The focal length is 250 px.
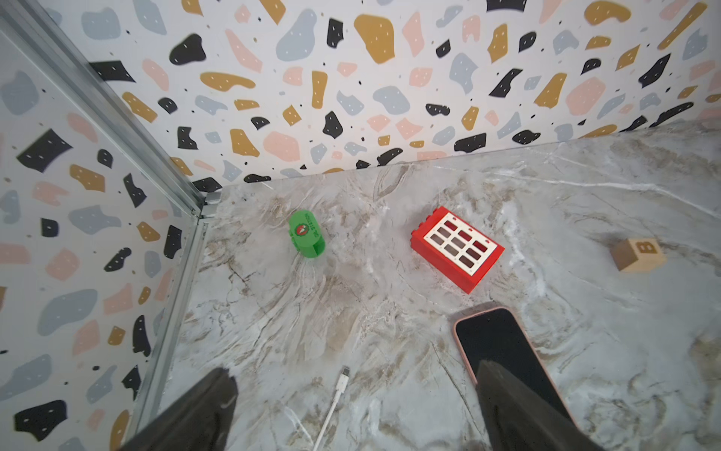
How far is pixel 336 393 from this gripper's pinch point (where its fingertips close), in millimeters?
215

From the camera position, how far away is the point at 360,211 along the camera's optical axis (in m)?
0.407

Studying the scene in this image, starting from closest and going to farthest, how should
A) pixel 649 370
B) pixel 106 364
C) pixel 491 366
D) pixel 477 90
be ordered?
pixel 491 366, pixel 649 370, pixel 106 364, pixel 477 90

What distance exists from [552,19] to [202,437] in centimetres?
49.8

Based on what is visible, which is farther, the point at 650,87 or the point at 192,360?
the point at 650,87

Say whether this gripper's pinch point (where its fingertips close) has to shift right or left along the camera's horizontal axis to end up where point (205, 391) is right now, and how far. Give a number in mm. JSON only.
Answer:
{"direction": "left", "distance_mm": 47}

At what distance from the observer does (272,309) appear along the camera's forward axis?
0.338 meters

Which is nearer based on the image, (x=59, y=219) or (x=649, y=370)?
(x=649, y=370)

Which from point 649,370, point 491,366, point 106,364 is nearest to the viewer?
point 491,366

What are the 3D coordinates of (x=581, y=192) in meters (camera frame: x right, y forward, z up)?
(0.342, 0.383, 0.059)

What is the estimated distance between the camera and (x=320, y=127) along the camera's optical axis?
406mm

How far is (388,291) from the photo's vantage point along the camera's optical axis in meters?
0.334

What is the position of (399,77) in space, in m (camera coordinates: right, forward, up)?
(0.062, 0.358, 0.208)

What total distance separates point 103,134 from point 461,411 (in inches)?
21.53

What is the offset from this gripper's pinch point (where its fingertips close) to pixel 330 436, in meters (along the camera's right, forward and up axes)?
(-0.027, 0.167, -0.145)

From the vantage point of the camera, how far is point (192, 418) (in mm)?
72

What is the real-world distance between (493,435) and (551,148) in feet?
1.637

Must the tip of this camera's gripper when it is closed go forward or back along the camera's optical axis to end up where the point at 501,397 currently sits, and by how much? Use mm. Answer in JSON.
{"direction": "back", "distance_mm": 17}

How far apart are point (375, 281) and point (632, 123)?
0.540m

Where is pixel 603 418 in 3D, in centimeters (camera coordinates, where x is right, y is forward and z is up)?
(24.3, 24.7, -16.8)

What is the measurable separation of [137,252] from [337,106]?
0.359 meters

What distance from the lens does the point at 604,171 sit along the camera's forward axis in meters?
0.398

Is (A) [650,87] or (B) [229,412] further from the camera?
(A) [650,87]

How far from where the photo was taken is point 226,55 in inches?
12.35

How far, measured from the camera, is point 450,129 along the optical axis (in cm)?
43.3

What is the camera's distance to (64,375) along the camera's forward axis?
0.897 feet

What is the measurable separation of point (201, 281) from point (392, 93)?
383 mm
